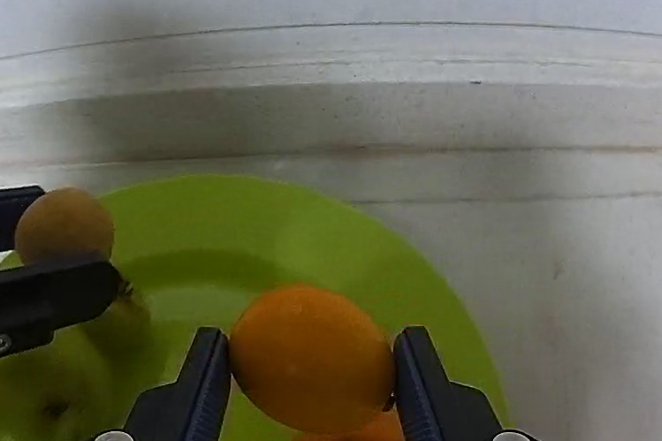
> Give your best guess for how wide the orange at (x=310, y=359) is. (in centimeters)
3.8 centimeters
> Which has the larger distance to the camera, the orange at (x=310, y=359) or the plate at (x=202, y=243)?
the plate
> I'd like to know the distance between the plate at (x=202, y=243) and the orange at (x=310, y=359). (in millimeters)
117 millimeters
